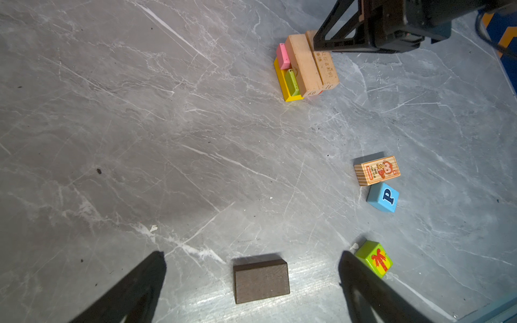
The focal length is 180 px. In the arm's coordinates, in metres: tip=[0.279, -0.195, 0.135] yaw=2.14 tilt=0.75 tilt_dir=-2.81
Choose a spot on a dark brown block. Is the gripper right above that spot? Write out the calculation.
Dark brown block: at (261, 279)
Where the gripper would land: (228, 233)
Error right in the image ≈ 0.035 m
Error up in the image ≈ -0.044 m
Image right, in the arm's axes = (cos(yaw), sin(yaw)) = (cos(2.14), sin(2.14)) = (-0.539, 0.842)
Image up, in the arm's axes = (-sin(yaw), cos(yaw)) = (-0.842, -0.539)
Move = error right * image right + error up * image up = 0.035 * (-0.539, 0.842) + (-0.044) * (-0.842, -0.539) = (0.018, 0.053) m
Target = tip + move = (0.279, -0.195) + (0.018, 0.053) = (0.297, -0.142) m
Distance to move = sqrt(0.018^2 + 0.053^2) = 0.056 m
Lined up (within 0.02 m)? 0.056 >= 0.02, so no
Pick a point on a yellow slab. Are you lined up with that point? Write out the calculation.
Yellow slab: at (280, 72)
Where the gripper would land: (228, 233)
Error right in the image ≈ 0.068 m
Error up in the image ≈ 0.200 m
Image right, in the arm's axes = (cos(yaw), sin(yaw)) = (cos(2.14), sin(2.14)) = (-0.539, 0.842)
Image up, in the arm's axes = (-sin(yaw), cos(yaw)) = (-0.842, -0.539)
Move = error right * image right + error up * image up = 0.068 * (-0.539, 0.842) + 0.200 * (-0.842, -0.539) = (-0.205, -0.051) m
Target = tip + move = (0.279, -0.195) + (-0.205, -0.051) = (0.074, -0.246) m
Distance to move = sqrt((-0.205)^2 + (-0.051)^2) = 0.211 m
Lined up (within 0.02 m)? 0.211 >= 0.02, so no
